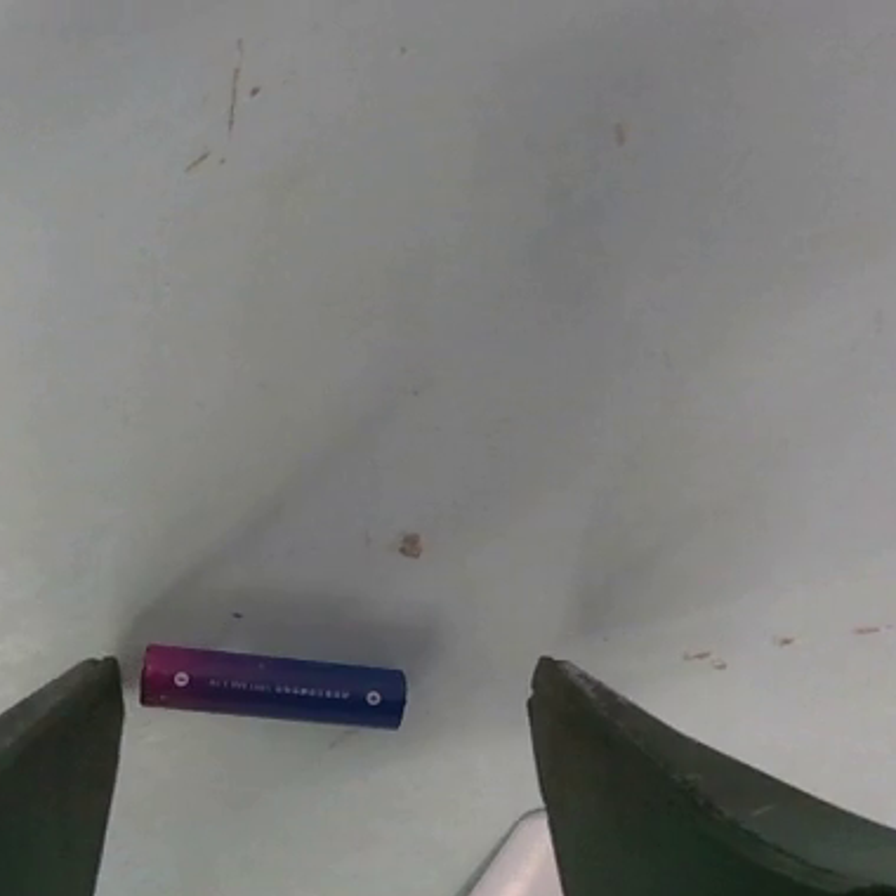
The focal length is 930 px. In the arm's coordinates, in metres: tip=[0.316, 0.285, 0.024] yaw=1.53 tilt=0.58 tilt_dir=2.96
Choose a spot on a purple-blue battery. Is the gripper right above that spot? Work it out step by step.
Purple-blue battery: pixel (182, 677)
Where the gripper would land: (323, 673)
Error right in the image: about -0.023 m
Error up in the image: about 0.000 m
Image right, in the arm's axes = (cos(yaw), sin(yaw)) = (cos(1.53), sin(1.53)) = (0.041, 0.999)
Image up, in the arm's axes = (-sin(yaw), cos(yaw)) = (-0.999, 0.041)
Move = error right * image right + error up * image up = -0.023 * (0.041, 0.999) + 0.000 * (-0.999, 0.041) = (-0.001, -0.023) m
New position = tip + move = (0.316, 0.285) + (-0.001, -0.023) = (0.315, 0.262) m
Length of the move = sqrt((-0.001)^2 + (-0.023)^2) = 0.023 m
Lined up (within 0.02 m)? 0.023 >= 0.02, so no
